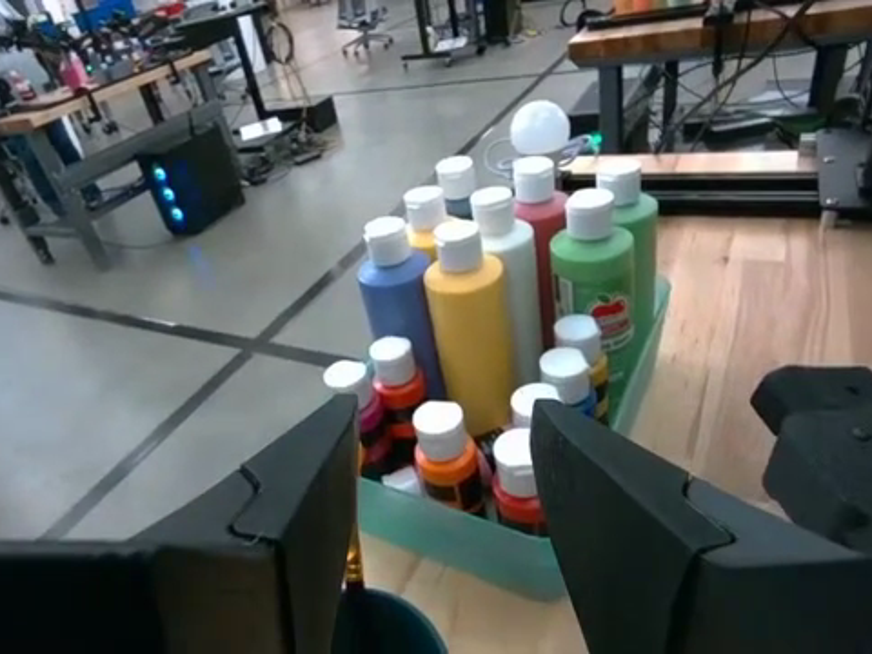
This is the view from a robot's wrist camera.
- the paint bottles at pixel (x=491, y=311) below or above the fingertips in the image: above
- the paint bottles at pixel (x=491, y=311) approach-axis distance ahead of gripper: 24.1 centimetres
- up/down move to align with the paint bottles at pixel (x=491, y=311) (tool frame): 5.4 centimetres down
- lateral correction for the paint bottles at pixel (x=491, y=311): 4.7 centimetres to the right
